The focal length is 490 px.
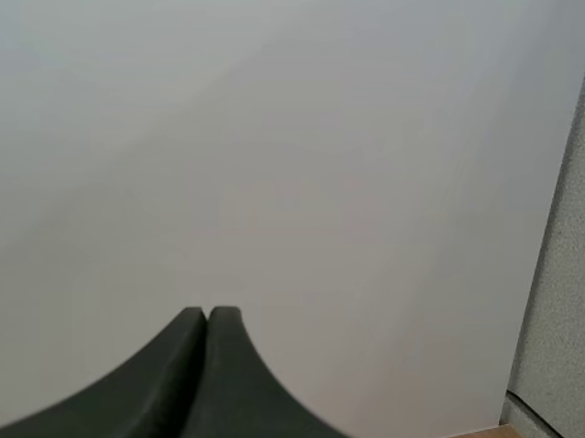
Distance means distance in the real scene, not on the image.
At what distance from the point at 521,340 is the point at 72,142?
48.3 cm

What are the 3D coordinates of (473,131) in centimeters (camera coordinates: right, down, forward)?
(15.0, -7.3, 41.3)

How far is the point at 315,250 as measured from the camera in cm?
41.9

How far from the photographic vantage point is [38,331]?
381 millimetres

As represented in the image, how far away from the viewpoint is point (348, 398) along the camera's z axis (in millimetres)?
500

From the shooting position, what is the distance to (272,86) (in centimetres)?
35.3

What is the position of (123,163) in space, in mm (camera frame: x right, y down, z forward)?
(-123, -40, 347)

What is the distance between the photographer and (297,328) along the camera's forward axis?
0.448 m

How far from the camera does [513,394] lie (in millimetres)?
573

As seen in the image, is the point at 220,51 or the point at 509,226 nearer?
the point at 220,51

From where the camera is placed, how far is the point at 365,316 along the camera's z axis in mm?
463

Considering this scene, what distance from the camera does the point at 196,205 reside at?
374 millimetres

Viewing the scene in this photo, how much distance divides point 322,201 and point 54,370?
262 millimetres

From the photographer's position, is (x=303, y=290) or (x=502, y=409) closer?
(x=303, y=290)

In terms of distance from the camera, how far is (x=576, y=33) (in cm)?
39.8

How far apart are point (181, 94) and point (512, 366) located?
1.507ft

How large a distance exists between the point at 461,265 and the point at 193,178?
0.264 meters

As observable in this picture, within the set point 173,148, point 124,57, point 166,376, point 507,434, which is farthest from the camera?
point 507,434

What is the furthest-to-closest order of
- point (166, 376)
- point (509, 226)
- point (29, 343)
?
point (509, 226), point (29, 343), point (166, 376)

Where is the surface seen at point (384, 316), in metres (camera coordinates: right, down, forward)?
(0.086, 0.091, 0.469)

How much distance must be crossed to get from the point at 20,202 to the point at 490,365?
1.569 feet

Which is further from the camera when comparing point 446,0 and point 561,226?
point 561,226

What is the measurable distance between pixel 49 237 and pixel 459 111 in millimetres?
335
